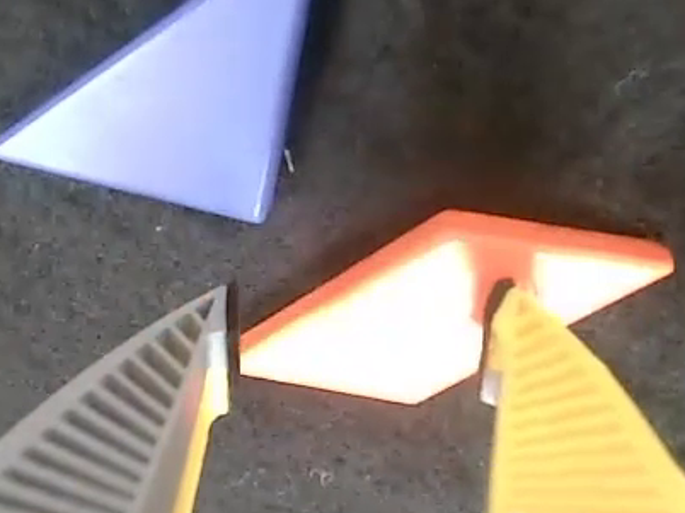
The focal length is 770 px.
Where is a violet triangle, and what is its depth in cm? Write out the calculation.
Pixel: (184, 94)
Opposite edges: (154, 26), (275, 195)
Span in pixels = √((275 - 154)² + (195 - 26)²) = 208 px
True span ≈ 3.4 cm
Depth = focal length × true span / span in pixels = 770 × 3.4 / 208 = 12.6 cm
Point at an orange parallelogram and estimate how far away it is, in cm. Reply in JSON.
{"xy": [431, 314], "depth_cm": 12.9}
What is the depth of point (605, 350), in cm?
13.1
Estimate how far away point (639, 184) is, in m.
0.119
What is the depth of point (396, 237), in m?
0.132
